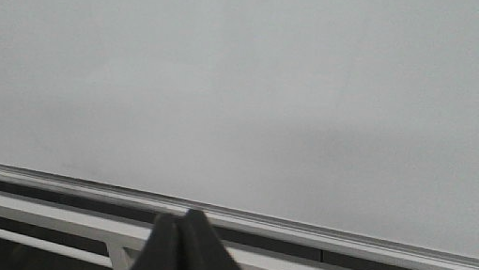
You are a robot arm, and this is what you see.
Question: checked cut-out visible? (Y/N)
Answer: N

